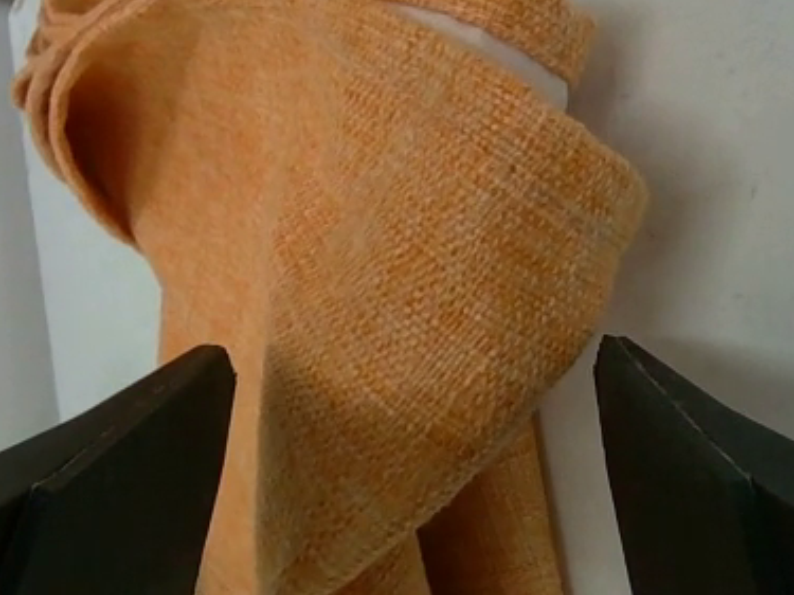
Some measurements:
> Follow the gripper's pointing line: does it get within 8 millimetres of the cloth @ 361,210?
no
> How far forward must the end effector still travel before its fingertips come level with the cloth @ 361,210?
20 millimetres
